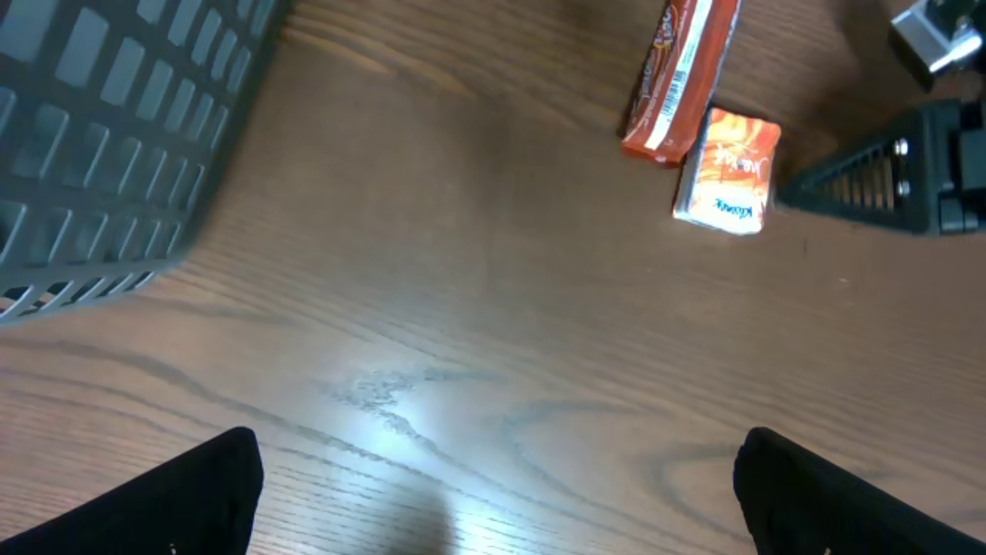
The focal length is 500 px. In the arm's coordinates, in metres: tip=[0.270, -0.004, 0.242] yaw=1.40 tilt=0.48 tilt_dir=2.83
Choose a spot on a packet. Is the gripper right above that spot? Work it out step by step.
Packet: pixel (724, 191)
Where the gripper would land: (466, 332)
Offset right in the picture ≈ 0.171 m
Offset up in the picture ≈ 0.097 m
Picture right, in the arm's axes = (cos(yaw), sin(yaw)) = (cos(1.40), sin(1.40)) = (0.170, 0.985)
Picture up, in the arm's axes = (-sin(yaw), cos(yaw)) = (-0.985, 0.170)
Move = offset right × picture right + offset up × picture up = 0.171 × (0.170, 0.985) + 0.097 × (-0.985, 0.170) = (-0.066, 0.185) m
New position = tip + move = (0.270, -0.004) + (-0.066, 0.185) = (0.204, 0.181) m
Length of the move = √((-0.066)² + 0.185²) = 0.196 m
Lined up (within 0.02 m)? 0.196 ≥ 0.02, so no
